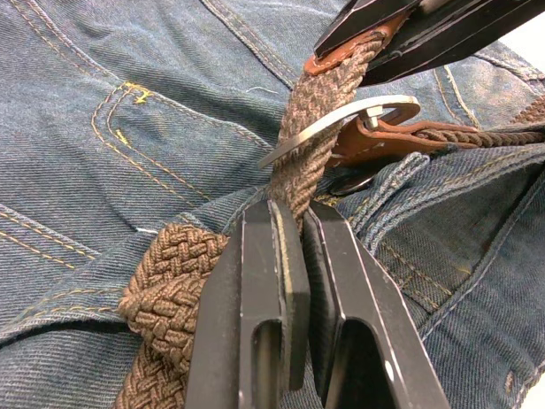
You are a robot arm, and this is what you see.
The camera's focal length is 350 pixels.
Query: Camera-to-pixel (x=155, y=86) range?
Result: Approximately 17.3 cm.
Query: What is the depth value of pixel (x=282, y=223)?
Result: Approximately 7.6 cm.
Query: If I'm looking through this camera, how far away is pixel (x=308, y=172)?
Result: Approximately 8.7 cm.
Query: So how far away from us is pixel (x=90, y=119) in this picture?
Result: Approximately 15.7 cm.
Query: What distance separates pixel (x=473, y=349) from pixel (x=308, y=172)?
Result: Approximately 9.5 cm.
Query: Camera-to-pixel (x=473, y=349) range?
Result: Approximately 12.5 cm.
